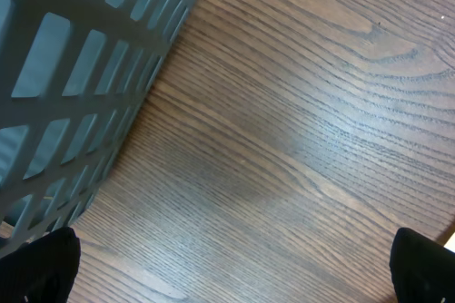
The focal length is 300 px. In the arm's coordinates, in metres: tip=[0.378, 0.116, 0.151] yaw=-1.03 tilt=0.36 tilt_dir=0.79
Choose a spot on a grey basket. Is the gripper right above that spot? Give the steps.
Grey basket: at (41, 113)
Going straight down, the gripper lands at: (246, 160)
Gap right in the image: about -0.064 m
Gap up in the image: about 0.042 m
Image right, in the arm's axes = (cos(yaw), sin(yaw)) = (cos(-1.03), sin(-1.03)) = (0.515, -0.857)
Image up, in the arm's axes = (-sin(yaw), cos(yaw)) = (0.857, 0.515)
Move = gap right * image right + gap up * image up = -0.064 * (0.515, -0.857) + 0.042 * (0.857, 0.515) = (0.003, 0.076) m
New position = tip + move = (0.378, 0.116) + (0.003, 0.076) = (0.381, 0.192) m
Length of the move = sqrt(0.003^2 + 0.076^2) = 0.076 m
Lined up (within 0.02 m)? 0.076 >= 0.02, so no
